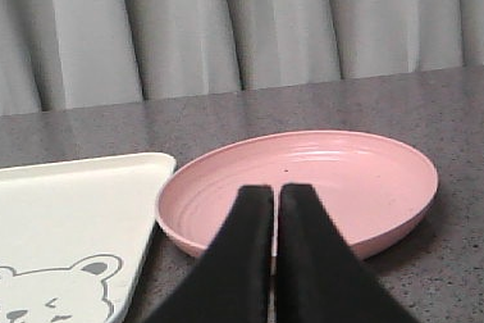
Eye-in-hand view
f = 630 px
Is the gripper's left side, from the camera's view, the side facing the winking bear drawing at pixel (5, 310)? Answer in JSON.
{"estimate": "yes"}
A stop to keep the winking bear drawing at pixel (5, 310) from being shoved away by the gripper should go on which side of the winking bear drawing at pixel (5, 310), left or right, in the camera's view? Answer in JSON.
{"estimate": "left"}
